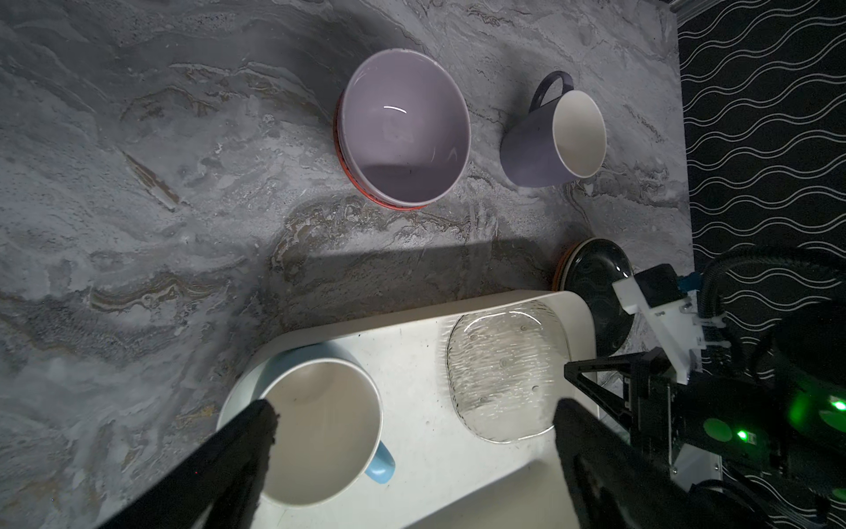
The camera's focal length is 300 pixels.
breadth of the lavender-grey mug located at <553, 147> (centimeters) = 9.8
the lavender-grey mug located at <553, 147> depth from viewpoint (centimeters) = 30.3
